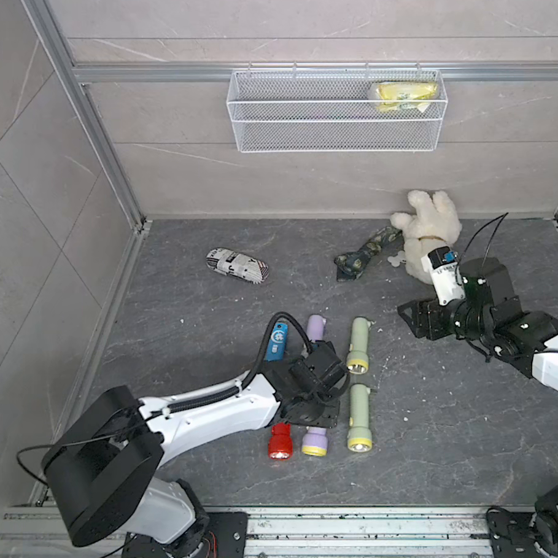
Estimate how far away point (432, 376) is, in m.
0.941
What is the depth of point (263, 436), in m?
0.860
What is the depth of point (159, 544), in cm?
61.3
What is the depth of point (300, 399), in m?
0.624
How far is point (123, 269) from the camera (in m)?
1.191
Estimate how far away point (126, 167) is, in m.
1.139
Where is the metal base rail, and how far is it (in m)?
(295, 554), 0.744 m
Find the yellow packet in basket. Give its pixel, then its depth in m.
(396, 95), 0.863 m
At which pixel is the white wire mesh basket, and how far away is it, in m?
(368, 112), 0.913 m
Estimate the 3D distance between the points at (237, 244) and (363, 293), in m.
0.360
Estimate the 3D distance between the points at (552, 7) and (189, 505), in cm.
105.8
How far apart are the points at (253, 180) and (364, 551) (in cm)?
85.2
